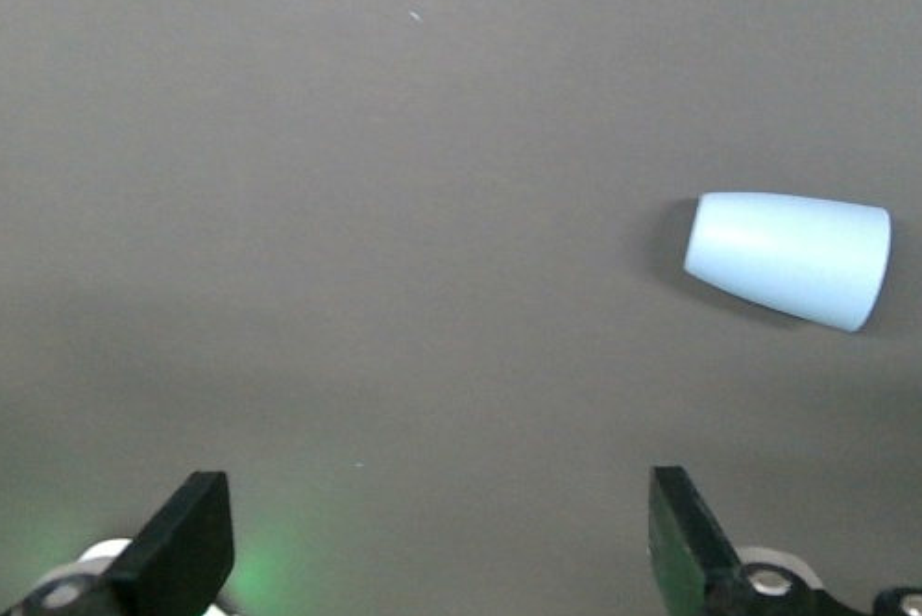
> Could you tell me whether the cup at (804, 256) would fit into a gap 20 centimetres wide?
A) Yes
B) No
A
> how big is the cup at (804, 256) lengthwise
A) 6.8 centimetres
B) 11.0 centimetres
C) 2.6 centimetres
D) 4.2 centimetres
B
